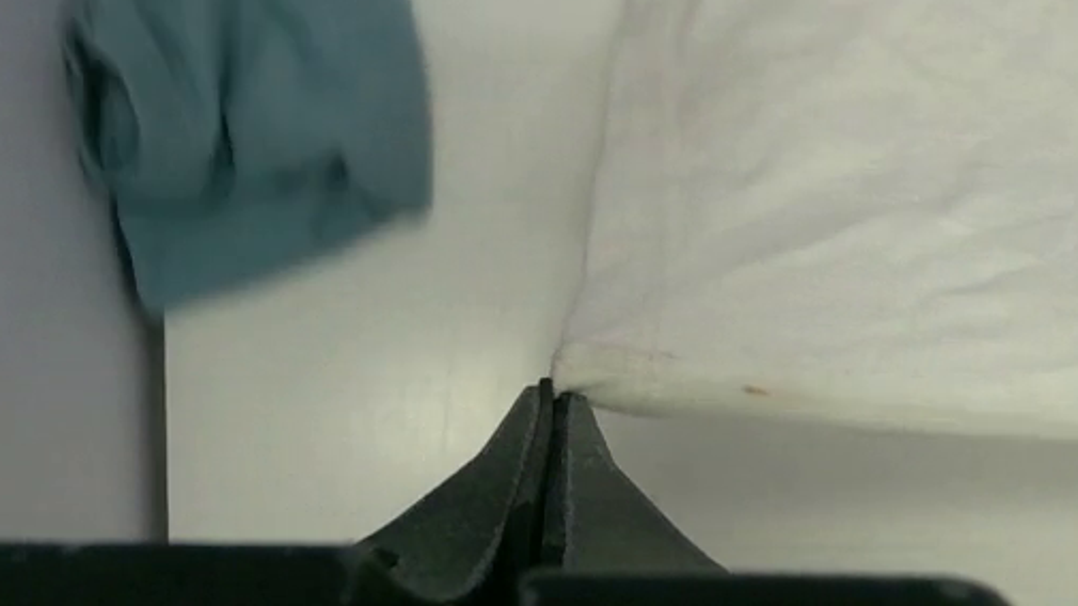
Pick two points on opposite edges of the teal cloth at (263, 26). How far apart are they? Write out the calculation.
Actual size: about 15.0 cm
Edge pixels: (67, 63), (407, 0)
Size in the image = sqrt((407 - 67)^2 + (63 - 0)^2) = 346 px
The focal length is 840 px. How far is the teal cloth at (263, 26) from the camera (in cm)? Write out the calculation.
Depth = focal length * actual size / size in the image = 840 * 15.0 / 346 = 36.4 cm
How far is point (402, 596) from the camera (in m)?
0.041
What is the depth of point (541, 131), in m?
0.423
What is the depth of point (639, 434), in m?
0.401
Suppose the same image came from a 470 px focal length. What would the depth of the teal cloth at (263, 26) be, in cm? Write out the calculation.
Depth = focal length * actual size / size in the image = 470 * 15.0 / 346 = 20.4 cm
